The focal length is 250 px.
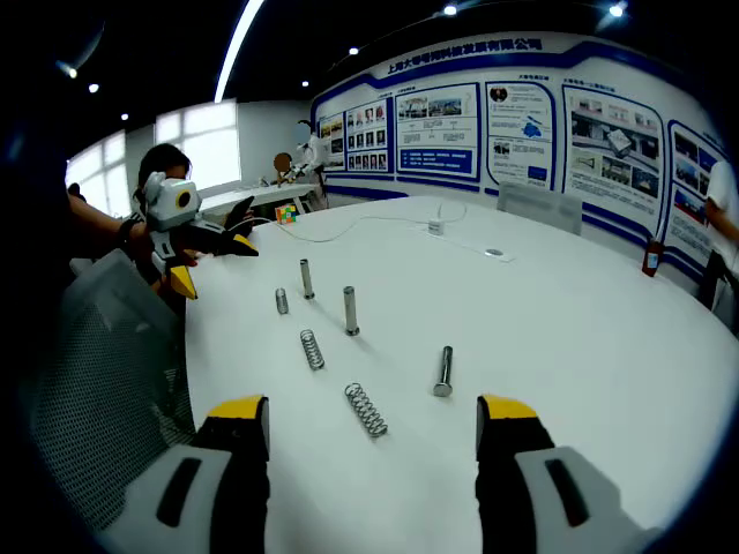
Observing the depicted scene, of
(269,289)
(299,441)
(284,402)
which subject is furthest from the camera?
(269,289)

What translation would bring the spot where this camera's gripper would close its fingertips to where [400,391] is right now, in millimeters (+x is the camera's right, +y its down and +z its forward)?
(20, 35, 78)

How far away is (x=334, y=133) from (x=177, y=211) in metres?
4.094

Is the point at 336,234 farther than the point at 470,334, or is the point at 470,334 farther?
the point at 336,234

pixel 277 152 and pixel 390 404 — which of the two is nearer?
pixel 390 404

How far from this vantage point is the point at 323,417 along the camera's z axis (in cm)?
17.9

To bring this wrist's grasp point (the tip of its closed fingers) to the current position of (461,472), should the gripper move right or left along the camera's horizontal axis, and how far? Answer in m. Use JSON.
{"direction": "right", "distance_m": 0.060}

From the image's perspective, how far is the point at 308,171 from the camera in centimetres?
247.1

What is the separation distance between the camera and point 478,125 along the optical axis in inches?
69.18

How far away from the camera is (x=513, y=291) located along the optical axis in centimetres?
35.1

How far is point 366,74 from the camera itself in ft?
8.075

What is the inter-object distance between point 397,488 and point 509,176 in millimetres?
2326

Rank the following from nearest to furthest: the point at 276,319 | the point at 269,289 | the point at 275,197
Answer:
the point at 276,319, the point at 269,289, the point at 275,197

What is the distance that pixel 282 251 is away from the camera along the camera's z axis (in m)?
0.529

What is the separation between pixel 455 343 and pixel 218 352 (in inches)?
10.91

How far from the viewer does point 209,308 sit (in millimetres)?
321

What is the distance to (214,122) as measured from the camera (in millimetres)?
2831

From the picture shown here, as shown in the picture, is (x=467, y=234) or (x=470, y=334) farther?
(x=467, y=234)

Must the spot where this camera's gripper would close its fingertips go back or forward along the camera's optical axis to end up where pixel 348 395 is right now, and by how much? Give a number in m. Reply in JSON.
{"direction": "forward", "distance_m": 0.070}

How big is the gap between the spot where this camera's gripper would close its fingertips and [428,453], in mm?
79

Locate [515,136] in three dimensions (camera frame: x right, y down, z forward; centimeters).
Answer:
(121.9, -126.9, 154.8)

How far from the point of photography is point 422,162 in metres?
2.466

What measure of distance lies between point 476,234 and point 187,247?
65.8cm

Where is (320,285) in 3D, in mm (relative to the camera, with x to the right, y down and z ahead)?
(-85, 2, 381)

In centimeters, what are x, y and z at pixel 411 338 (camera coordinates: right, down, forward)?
(4.2, 6.2, 26.7)

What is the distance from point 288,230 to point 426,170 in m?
2.256

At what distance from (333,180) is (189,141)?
2804 millimetres
